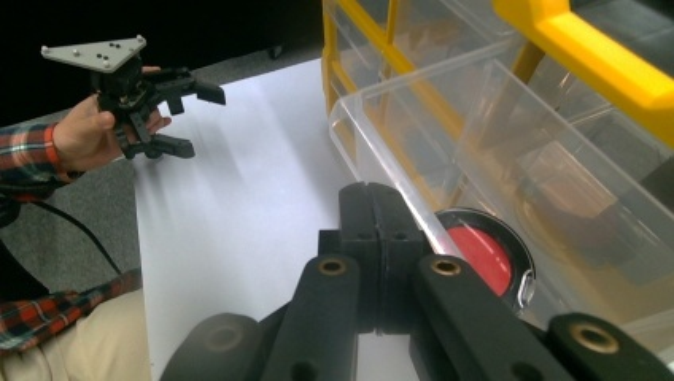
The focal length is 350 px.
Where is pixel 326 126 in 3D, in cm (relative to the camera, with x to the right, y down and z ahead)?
(-1.5, -9.8, 53.5)

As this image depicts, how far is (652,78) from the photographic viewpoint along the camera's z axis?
117mm

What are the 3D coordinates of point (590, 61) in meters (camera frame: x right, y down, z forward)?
(0.094, -0.047, 0.126)

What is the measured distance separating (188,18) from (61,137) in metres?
1.123

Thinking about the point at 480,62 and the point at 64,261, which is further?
the point at 64,261

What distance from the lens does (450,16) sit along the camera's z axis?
0.196 metres

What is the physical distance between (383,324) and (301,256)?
1.096ft

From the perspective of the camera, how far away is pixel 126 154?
0.363m

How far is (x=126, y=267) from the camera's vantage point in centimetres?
109.9

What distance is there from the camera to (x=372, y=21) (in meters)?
0.296

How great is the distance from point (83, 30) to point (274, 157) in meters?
1.153

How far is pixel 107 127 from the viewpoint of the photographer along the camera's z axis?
370 millimetres

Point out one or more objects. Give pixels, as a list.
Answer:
- pulled-out clear drawer (509, 175)

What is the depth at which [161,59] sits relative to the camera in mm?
1369

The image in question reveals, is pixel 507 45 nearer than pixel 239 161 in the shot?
Yes

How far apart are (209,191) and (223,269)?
115 millimetres

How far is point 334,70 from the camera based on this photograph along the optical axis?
42.7cm
